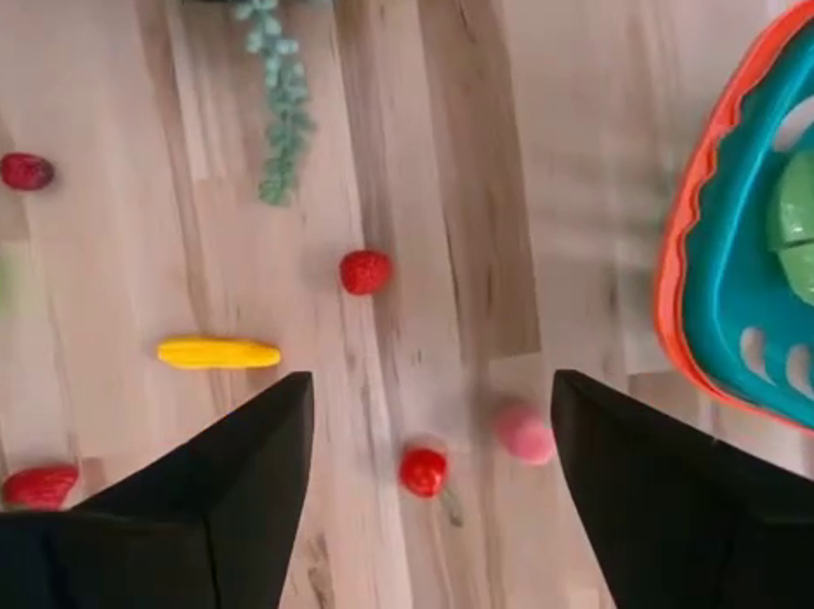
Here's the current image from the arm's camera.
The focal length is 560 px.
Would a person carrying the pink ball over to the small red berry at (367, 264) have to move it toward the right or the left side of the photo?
Left
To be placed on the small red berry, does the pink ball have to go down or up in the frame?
Up
